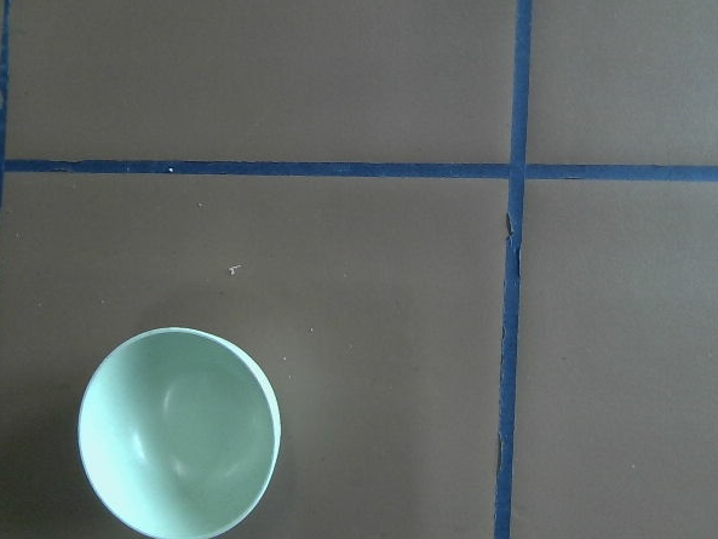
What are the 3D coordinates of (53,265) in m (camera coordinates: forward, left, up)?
(0.441, 0.239, 0.003)

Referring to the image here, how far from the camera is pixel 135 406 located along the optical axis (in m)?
0.397

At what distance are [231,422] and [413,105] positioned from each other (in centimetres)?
26.1

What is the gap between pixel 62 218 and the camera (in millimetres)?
441

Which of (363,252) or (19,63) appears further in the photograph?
(19,63)

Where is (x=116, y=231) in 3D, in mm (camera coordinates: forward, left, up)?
(433, 187, 29)

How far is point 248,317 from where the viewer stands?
415mm

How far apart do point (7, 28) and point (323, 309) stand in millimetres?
345

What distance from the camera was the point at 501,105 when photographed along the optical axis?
1.267ft

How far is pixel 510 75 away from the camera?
38.6cm

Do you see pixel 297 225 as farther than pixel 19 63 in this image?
No

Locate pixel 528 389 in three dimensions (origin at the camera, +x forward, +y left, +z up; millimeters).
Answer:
(380, -115, -82)

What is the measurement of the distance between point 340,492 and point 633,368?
219 mm

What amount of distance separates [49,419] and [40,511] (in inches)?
2.85

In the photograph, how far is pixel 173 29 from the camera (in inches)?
16.84

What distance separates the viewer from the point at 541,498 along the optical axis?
0.377 metres

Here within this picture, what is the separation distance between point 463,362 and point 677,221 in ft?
0.556

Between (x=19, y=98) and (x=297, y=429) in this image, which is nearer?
(x=297, y=429)

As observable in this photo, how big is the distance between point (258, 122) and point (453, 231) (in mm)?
165

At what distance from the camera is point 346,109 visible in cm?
40.4

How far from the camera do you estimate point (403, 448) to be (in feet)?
1.292
